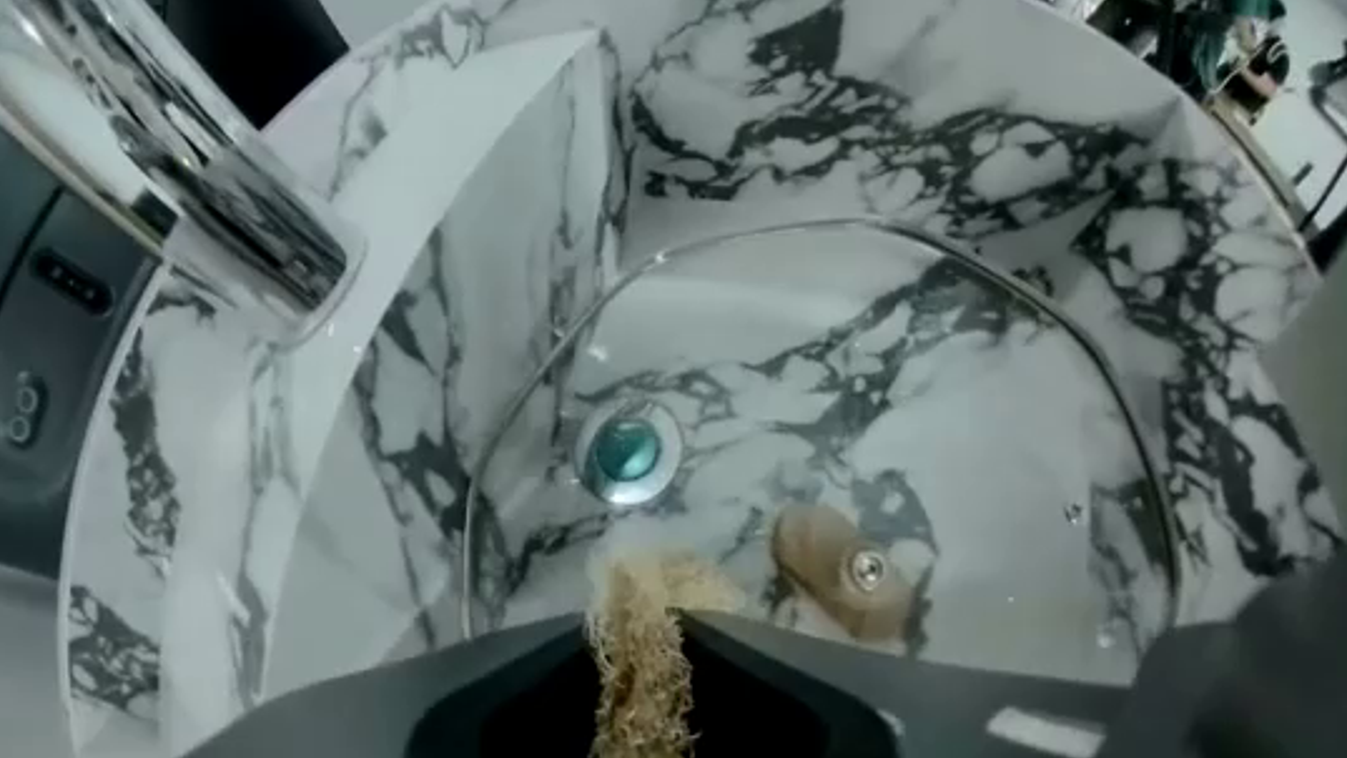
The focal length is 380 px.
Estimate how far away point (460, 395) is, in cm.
12.6
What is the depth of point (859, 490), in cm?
17.2
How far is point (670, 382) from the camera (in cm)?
21.0
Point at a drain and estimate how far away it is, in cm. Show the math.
Pixel: (630, 448)
Edges: (575, 454), (681, 454)
Apparent span = 681 - 575 = 106 px
True span ≈ 5.8 cm
Distance from the camera = focal length × true span / apparent span = 380 × 5.8 / 106 = 20.8 cm
